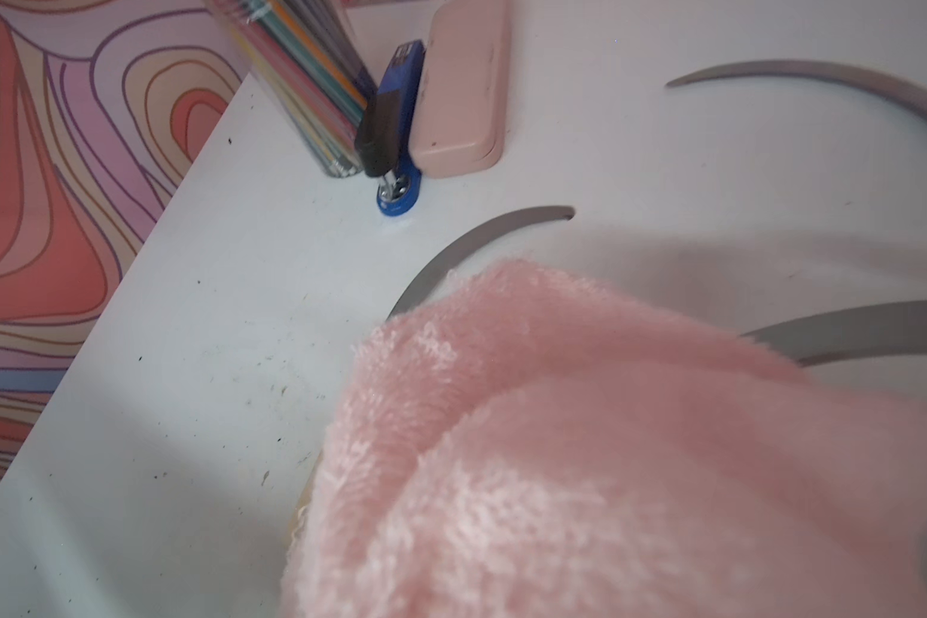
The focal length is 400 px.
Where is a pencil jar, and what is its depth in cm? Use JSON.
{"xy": [292, 38], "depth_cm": 28.0}
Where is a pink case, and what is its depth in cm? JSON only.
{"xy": [459, 115], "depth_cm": 30.6}
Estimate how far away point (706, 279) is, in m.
0.229
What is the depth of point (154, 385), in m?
0.389
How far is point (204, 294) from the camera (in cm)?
40.5
